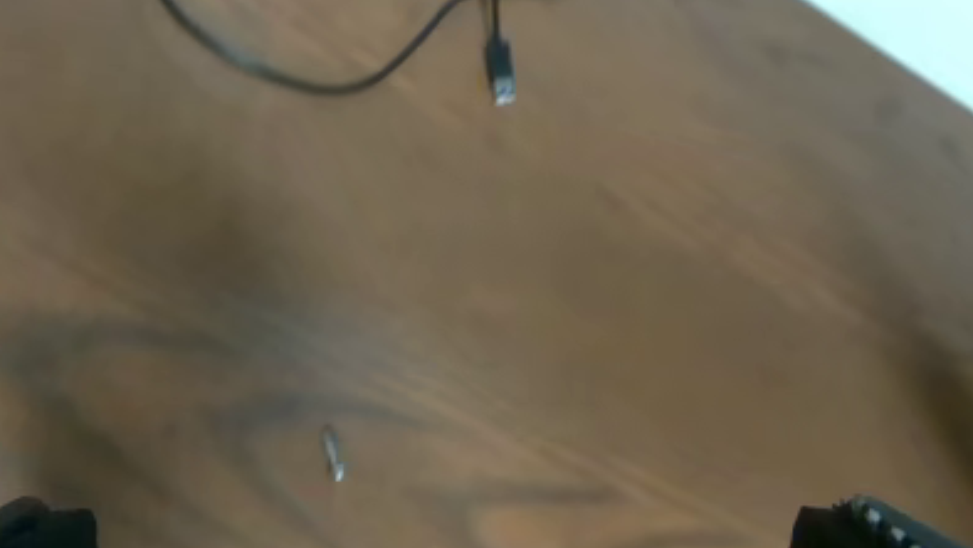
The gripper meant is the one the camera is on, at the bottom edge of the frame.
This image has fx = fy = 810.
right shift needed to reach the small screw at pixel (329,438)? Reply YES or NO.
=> NO
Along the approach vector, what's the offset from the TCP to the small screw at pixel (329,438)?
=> around 221 mm
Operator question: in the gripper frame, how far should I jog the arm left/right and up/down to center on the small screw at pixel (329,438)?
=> left by 52 mm; down by 163 mm
